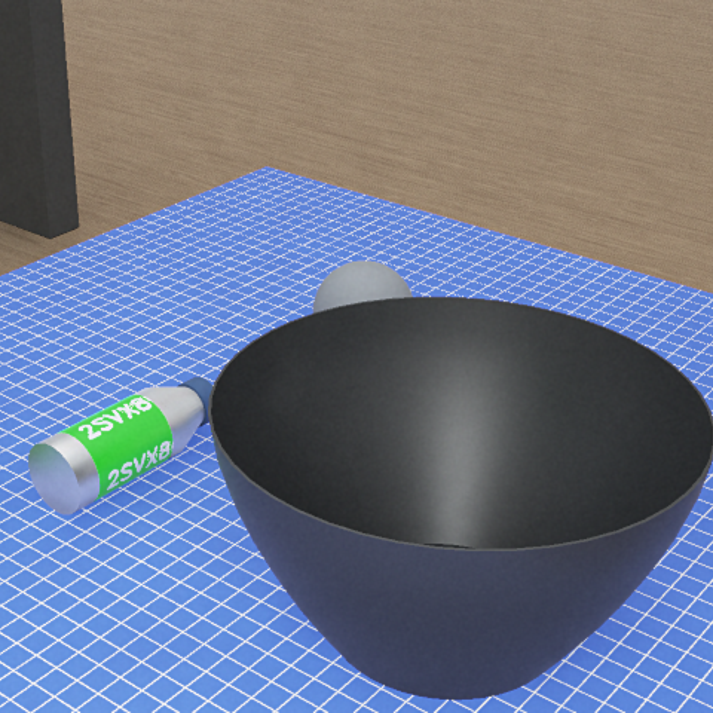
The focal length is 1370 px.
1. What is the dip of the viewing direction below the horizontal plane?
28°.
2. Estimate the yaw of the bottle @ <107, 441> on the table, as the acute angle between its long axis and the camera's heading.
38°.
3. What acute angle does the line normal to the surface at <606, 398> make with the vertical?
72°.
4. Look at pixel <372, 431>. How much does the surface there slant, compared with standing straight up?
25°.
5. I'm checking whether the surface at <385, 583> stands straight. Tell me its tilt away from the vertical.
16°.
